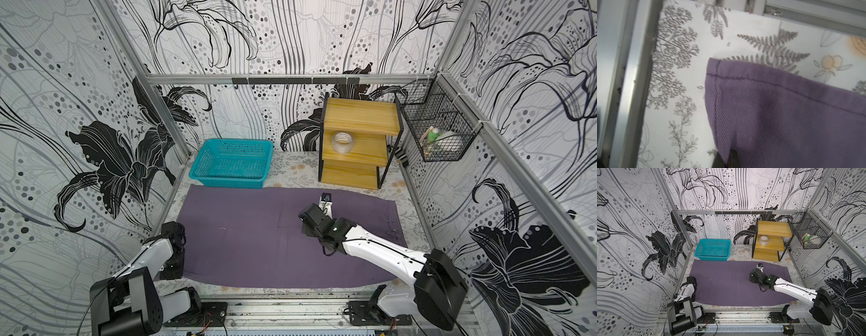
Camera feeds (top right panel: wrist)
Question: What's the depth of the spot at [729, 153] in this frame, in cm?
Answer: 8.5 centimetres

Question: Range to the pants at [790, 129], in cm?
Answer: 9.9 centimetres

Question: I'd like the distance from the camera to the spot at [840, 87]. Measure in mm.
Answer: 107 millimetres

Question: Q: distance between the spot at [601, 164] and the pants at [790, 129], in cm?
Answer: 16.0 centimetres

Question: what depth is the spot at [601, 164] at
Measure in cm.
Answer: 8.7 centimetres

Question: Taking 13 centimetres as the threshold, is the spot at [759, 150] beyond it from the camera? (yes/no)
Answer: no

